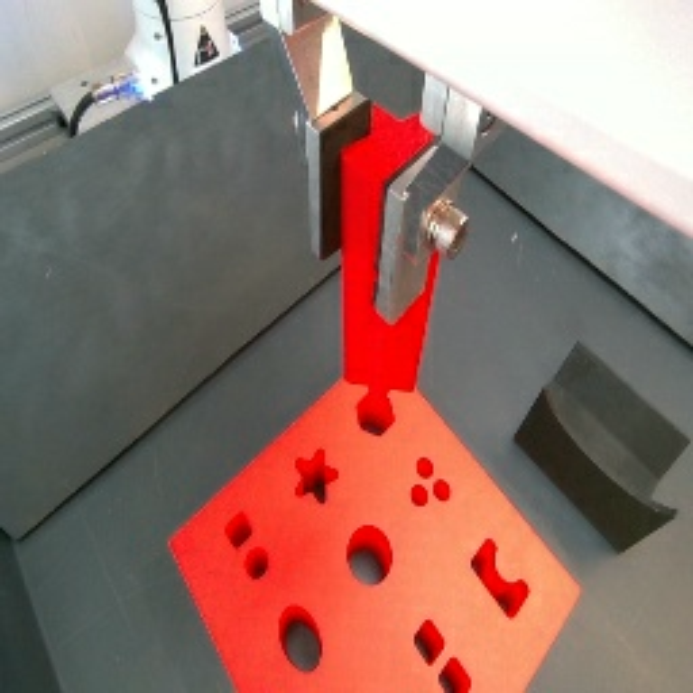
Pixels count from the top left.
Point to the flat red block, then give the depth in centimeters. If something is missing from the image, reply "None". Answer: column 434, row 556, 33.4 cm
